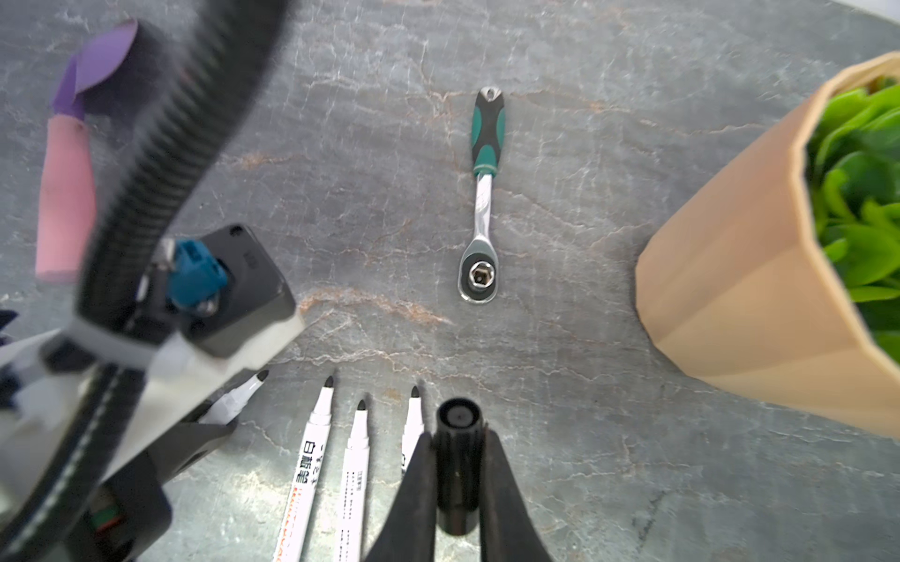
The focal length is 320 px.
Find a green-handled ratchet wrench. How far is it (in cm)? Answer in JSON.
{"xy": [476, 282], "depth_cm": 20.3}
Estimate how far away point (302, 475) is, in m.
0.179
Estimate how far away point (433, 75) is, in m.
0.258
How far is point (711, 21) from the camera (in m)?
0.286
